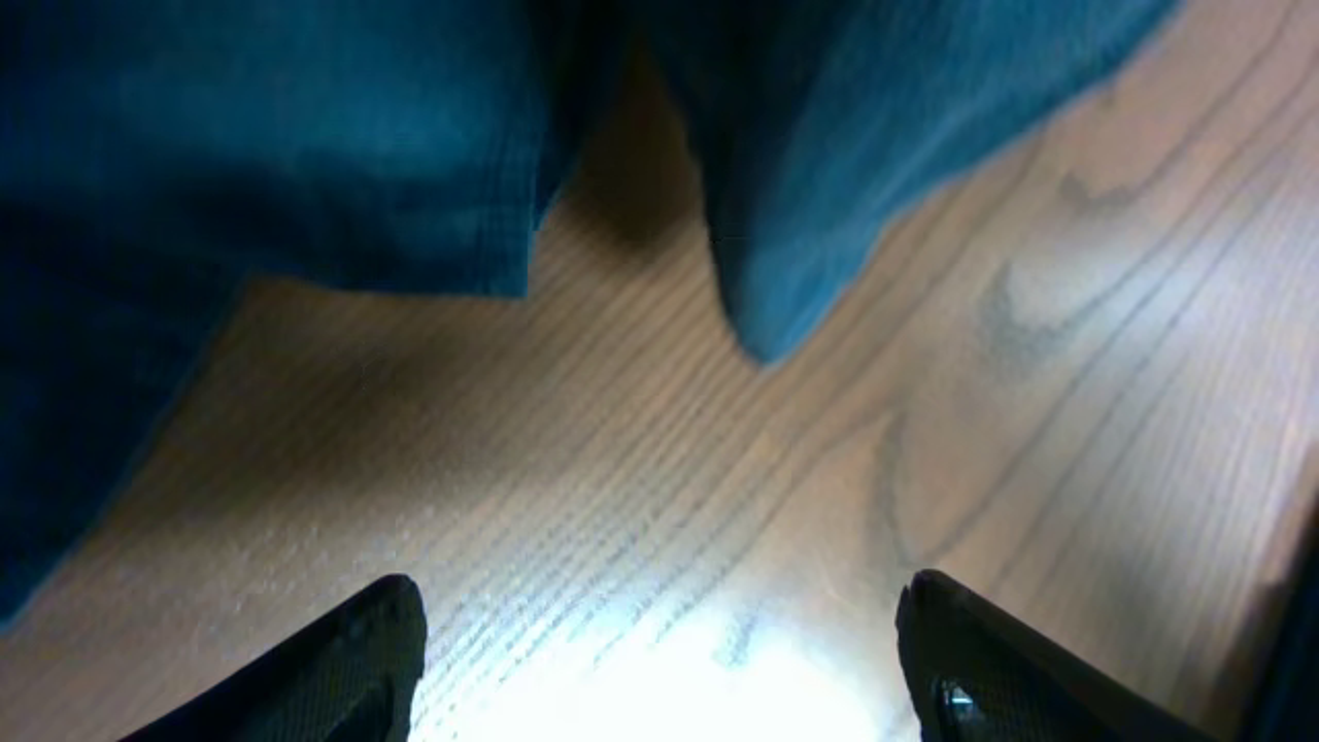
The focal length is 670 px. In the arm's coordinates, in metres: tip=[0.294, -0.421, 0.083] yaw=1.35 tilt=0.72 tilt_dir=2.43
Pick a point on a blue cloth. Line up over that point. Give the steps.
Blue cloth: pixel (322, 141)
Where the gripper would land: (531, 548)
Error right in the picture ≈ -0.057 m
Error up in the picture ≈ 0.099 m
Picture right, in the arm's axes = (cos(yaw), sin(yaw)) = (cos(1.35), sin(1.35)) = (0.219, 0.976)
Picture up, in the arm's axes = (-sin(yaw), cos(yaw)) = (-0.976, 0.219)
Move = error right × picture right + error up × picture up = -0.057 × (0.219, 0.976) + 0.099 × (-0.976, 0.219) = (-0.109, -0.034) m
New position = tip + move = (0.294, -0.421) + (-0.109, -0.034) = (0.185, -0.455) m
Length of the move = √((-0.109)² + (-0.034)²) = 0.114 m
Lined up before moving (within 0.02 m)? 0.114 ≥ 0.02, so no
